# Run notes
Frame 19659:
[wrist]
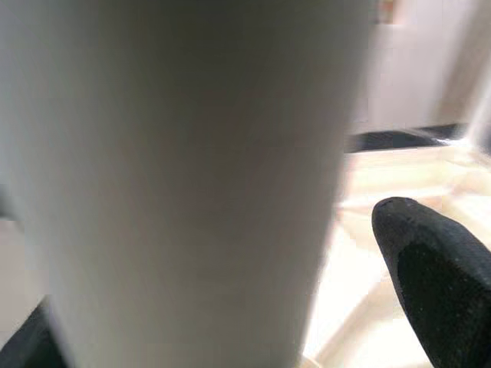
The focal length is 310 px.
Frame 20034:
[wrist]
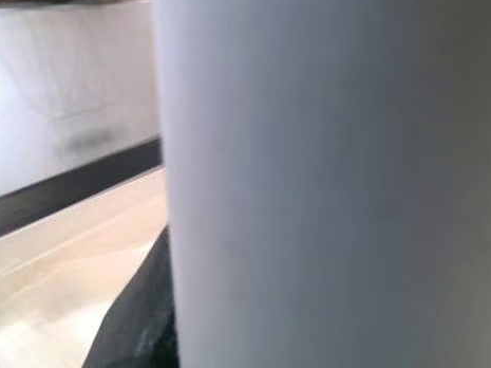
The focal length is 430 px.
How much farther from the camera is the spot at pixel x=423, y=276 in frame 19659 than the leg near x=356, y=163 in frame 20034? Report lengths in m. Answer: 0.027 metres
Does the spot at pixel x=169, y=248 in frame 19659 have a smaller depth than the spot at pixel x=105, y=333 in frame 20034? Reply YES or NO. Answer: YES
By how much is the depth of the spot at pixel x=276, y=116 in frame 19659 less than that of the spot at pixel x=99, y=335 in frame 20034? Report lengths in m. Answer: 0.030 metres
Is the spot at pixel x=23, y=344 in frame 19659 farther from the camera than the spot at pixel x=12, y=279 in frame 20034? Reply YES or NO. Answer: NO
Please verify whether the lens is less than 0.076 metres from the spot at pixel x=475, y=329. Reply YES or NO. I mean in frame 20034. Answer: YES
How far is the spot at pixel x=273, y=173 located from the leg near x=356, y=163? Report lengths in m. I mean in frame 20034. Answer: 0.009 metres
